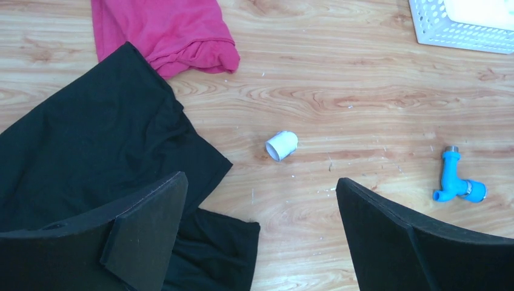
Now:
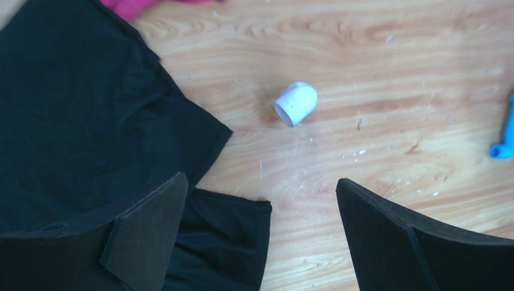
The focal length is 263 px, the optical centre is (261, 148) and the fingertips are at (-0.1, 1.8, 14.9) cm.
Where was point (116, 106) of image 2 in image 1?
[148, 136]
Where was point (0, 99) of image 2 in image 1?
[65, 125]
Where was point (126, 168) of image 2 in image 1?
[147, 184]
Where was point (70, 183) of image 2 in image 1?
[101, 193]
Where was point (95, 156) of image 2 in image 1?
[125, 172]
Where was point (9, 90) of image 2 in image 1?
[73, 118]
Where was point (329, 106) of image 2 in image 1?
[306, 151]
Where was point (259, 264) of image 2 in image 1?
[247, 278]
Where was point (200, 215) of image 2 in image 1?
[201, 229]
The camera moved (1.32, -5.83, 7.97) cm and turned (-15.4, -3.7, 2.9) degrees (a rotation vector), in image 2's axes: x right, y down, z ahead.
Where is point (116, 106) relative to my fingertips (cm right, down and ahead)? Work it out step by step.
Same point in image 1: (148, 136)
Lens distortion: small
Without the rotation = (148, 136) rotated by (15.4, 3.7, -2.9) degrees = (161, 69)
Shift in x = 161 − 116 = 45 px
Pixels from centre = 161 − 261 = -100 px
Depth = (focal length × move right − pixels from centre × move ahead) ÷ shift = (263 × 1.32 − (-100) × 7.97) ÷ 45 = (347.16 − (-797)) ÷ 45 = 1144.16 ÷ 45 = 25.4 cm
Right of the camera ≈ -14.2 cm
Down from the camera ≈ -4.1 cm
From the fingertips = (right, down, depth) − fingertips = (-14.2, -4.1, 25.4) − (-0.1, 1.8, 14.9) = (-14.1, -5.9, 10.5) cm
Between the fingers? no
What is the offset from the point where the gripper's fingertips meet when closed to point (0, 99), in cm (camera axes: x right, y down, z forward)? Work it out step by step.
Same point in image 1: (65, 125)
Lens distortion: small
Without the rotation = (65, 125) rotated by (15.4, 3.7, -2.9) degrees = (78, 63)
Shift in x = 78 − 0 = 78 px
Pixels from centre = 78 − 261 = -183 px
Depth = (focal length × move right − pixels from centre × move ahead) ÷ shift = (263 × 1.32 − (-183) × 7.97) ÷ 78 = (347.16 − (-1458.51)) ÷ 78 = 1805.67 ÷ 78 = 23.1 cm
Right of the camera ≈ -23.3 cm
Down from the camera ≈ -4.3 cm
From the fingertips = (right, down, depth) − fingertips = (-23.3, -4.3, 23.1) − (-0.1, 1.8, 14.9) = (-23.2, -6.1, 8.2) cm
Between the fingers? no
